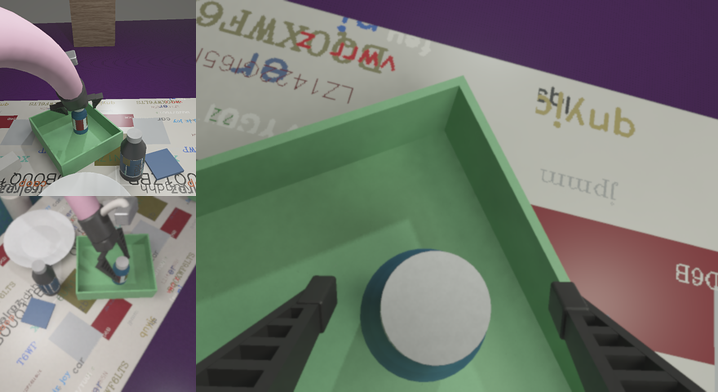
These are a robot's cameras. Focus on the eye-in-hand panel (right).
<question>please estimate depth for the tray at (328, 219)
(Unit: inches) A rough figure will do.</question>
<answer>8 inches from the camera.</answer>
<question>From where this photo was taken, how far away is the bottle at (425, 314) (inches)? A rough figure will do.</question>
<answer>The depth is 5 inches.</answer>
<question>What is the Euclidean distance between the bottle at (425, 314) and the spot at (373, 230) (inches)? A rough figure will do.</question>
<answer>They're about 4 inches apart.</answer>
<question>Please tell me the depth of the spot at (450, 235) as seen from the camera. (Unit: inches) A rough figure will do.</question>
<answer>Approximately 9 inches.</answer>
